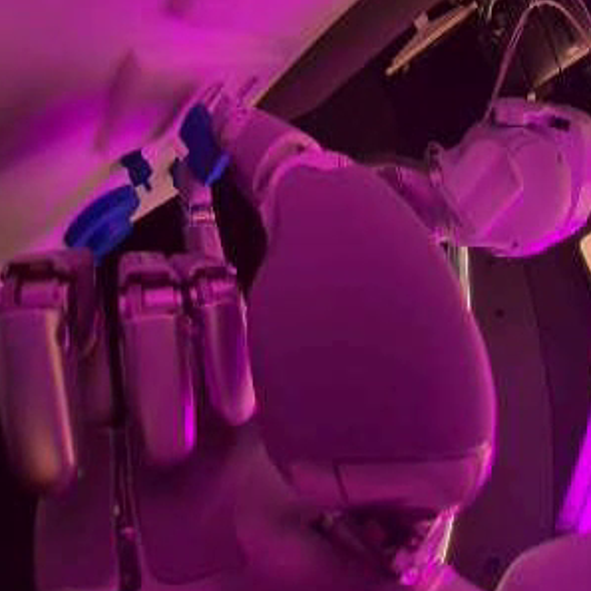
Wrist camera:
Query: Is the gap between the camera and pixel (406,54) smaller than 2000 mm?
Result: Yes
Query: is pixel (205,62) behind pixel (468,277) depth-wise
Result: No
Query: So how far away from us is pixel (56,136) in this picture?
Result: 67 mm
Query: Say which is nearer to the lens: pixel (456,20) or pixel (140,92).
Result: Pixel (140,92)
